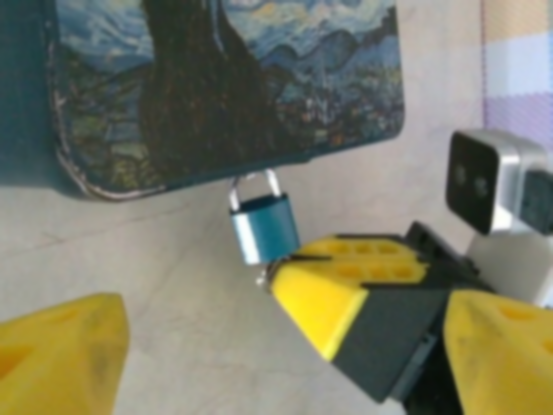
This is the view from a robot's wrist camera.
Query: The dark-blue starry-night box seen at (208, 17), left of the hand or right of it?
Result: Left.
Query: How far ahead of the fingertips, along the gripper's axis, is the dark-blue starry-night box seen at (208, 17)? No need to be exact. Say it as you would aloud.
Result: Fifty-seven millimetres.
